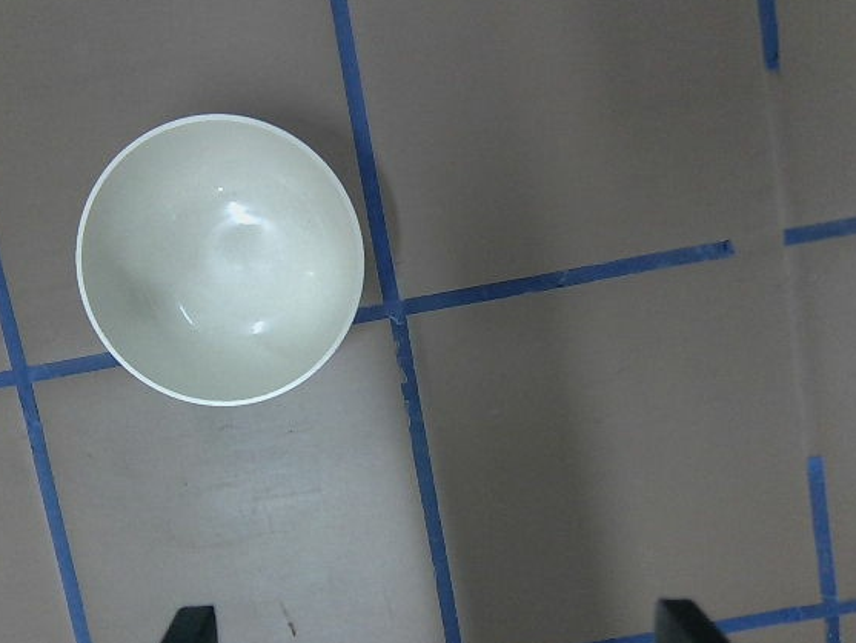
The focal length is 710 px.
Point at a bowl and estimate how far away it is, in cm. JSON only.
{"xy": [220, 257], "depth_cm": 43.8}
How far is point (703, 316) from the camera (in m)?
0.435
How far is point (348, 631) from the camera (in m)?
0.468
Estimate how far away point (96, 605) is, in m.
0.471
